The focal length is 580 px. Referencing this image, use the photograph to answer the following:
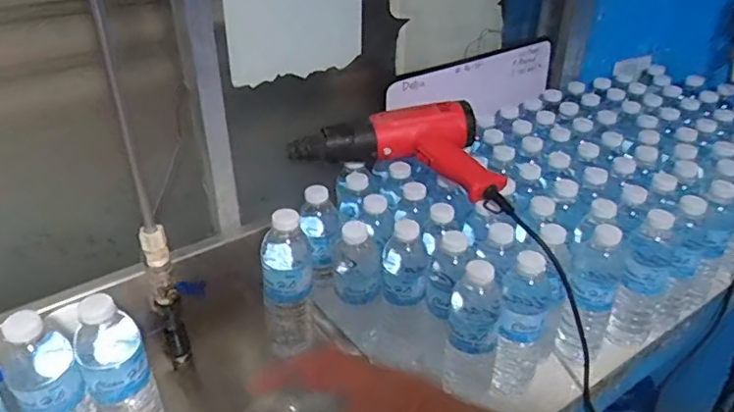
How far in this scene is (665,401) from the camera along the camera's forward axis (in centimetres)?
131.3

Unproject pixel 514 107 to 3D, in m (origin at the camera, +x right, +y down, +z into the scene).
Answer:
(0.263, -0.176, 1.033)

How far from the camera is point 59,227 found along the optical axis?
886 millimetres

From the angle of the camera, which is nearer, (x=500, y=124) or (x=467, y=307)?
(x=467, y=307)

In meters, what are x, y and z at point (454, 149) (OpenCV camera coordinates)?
(0.119, -0.076, 0.785)

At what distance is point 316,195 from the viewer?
2.539ft

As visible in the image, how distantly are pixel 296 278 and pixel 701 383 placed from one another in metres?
1.057

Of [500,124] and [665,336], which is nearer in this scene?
[665,336]

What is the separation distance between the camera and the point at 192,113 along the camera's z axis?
2.434 feet

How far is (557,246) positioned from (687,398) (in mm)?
864

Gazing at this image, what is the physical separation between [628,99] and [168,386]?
884 millimetres

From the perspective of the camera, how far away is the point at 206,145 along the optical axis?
76.4cm

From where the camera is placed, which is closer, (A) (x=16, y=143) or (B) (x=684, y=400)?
(A) (x=16, y=143)

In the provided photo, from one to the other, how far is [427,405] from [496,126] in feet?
2.257

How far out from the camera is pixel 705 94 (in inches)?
42.32

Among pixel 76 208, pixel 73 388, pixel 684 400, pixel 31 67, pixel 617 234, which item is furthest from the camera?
pixel 684 400

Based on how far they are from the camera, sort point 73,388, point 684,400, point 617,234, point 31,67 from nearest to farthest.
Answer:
point 73,388 < point 617,234 < point 31,67 < point 684,400

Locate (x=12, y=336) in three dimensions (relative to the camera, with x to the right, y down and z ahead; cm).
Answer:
(-31.3, 11.5, 51.1)

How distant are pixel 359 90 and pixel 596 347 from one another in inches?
20.04

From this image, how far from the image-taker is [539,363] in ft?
2.554

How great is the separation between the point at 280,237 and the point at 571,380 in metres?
0.426

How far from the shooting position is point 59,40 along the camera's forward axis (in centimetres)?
81.1

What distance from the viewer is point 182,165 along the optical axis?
30.87 inches
